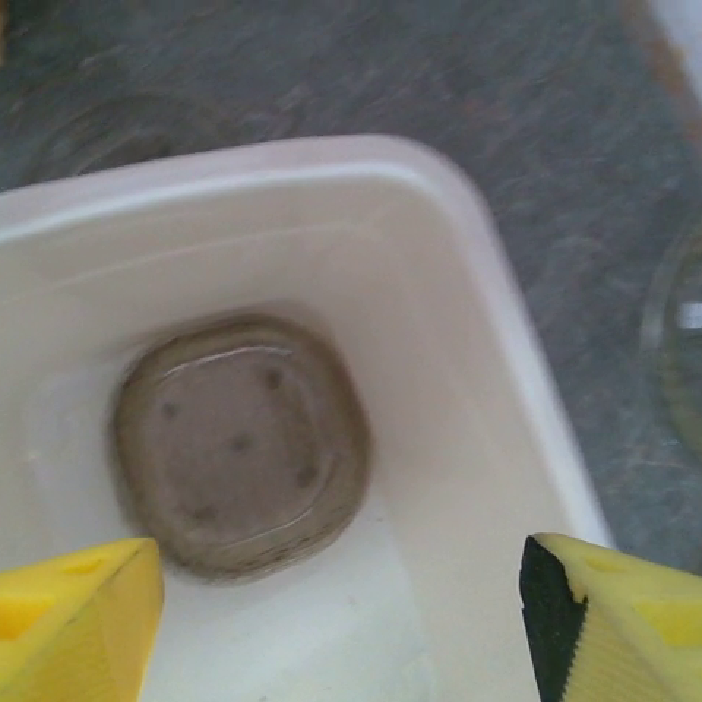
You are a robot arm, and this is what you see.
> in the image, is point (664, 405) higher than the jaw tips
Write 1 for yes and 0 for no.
1
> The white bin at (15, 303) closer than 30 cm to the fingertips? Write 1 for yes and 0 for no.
1
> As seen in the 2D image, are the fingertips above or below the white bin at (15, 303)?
below
